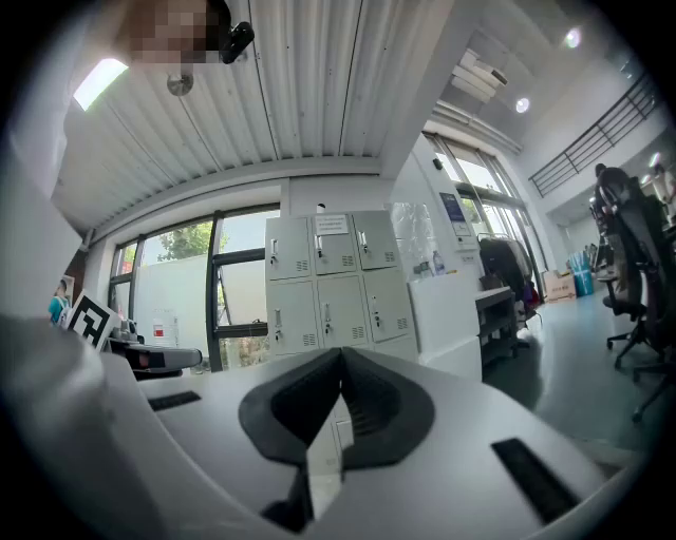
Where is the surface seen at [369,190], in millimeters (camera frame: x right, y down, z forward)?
(338, -945, 1768)

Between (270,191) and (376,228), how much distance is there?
138.7 centimetres

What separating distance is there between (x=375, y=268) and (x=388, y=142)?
1.521 metres

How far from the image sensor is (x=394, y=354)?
90.2cm

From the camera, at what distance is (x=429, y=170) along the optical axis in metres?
2.027

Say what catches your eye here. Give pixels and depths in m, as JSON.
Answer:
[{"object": "lockers", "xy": [332, 284], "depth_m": 0.982}]

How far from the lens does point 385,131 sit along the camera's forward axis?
1.418 meters

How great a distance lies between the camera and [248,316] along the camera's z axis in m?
1.600

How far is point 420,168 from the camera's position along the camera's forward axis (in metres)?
2.011

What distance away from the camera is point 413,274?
109.3 centimetres

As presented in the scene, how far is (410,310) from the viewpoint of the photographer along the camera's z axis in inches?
38.83

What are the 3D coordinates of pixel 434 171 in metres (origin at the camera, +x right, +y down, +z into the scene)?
(1.460, -1.531, 2.040)

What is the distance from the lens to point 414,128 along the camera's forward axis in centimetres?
114.1

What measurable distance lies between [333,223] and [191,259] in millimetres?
2025

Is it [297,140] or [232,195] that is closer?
[297,140]

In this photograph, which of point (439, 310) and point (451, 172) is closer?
point (439, 310)

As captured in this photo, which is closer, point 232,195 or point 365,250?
point 365,250

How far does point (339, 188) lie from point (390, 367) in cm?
194.0
